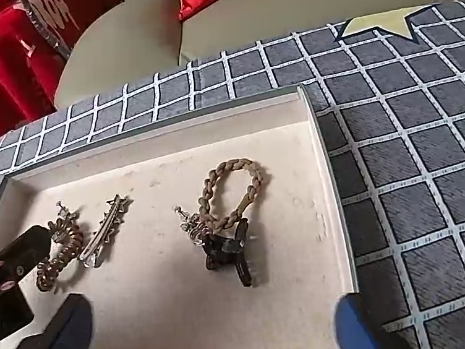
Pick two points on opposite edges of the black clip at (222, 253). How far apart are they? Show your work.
Physical span ≈ 2.3 cm
Opposite edges: (206, 255), (244, 252)
Span in the image = √((244 - 206)² + (255 - 252)²) = 38 px
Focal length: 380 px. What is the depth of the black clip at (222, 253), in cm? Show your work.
Depth = focal length × physical span / span in the image = 380 × 2.3 / 38 = 23.0 cm
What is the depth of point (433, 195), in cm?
20.9
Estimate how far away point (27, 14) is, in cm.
76.6
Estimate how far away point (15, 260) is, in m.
0.175
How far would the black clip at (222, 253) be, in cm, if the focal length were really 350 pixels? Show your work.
Depth = focal length × physical span / span in the image = 350 × 2.3 / 38 = 21.2 cm
